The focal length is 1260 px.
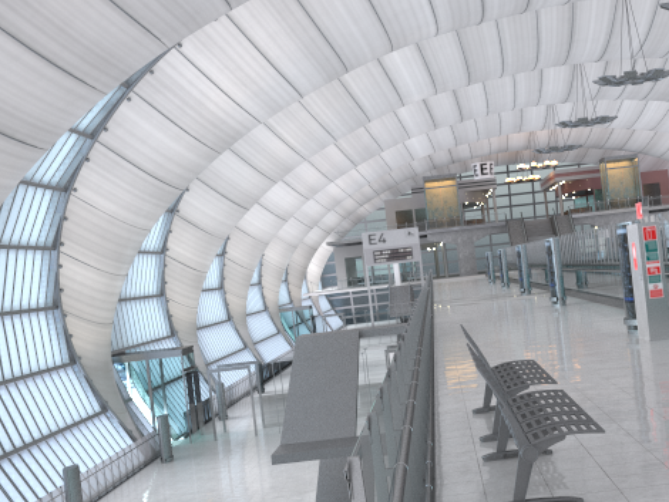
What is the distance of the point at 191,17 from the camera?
33168 millimetres

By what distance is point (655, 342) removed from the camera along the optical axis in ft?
61.1

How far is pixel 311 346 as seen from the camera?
33.0 metres

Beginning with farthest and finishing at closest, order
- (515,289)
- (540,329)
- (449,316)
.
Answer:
(515,289), (449,316), (540,329)

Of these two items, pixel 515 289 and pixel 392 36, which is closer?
pixel 392 36

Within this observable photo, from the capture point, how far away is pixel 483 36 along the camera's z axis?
210 ft

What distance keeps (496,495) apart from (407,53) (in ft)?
187

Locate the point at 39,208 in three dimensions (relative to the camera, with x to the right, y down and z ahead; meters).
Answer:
(-10.13, -1.47, 45.01)

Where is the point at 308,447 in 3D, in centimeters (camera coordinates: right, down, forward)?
(-55, 421, 2725)

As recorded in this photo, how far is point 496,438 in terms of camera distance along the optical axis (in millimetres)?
10523

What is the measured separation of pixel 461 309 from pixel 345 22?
43.4 feet

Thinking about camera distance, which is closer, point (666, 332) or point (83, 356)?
point (666, 332)

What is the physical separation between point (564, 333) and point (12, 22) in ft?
48.2

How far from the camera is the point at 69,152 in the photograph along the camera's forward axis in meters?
45.8

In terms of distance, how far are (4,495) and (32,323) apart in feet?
34.7

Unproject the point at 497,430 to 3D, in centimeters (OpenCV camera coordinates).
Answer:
(137, 151, 1055)

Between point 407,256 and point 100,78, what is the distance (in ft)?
30.6

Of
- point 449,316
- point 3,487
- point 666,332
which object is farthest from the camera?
point 3,487

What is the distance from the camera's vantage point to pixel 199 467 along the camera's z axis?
4727cm

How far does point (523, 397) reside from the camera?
975 cm

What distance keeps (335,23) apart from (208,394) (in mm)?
17382

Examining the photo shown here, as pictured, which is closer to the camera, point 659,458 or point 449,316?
point 659,458

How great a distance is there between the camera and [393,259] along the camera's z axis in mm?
34836
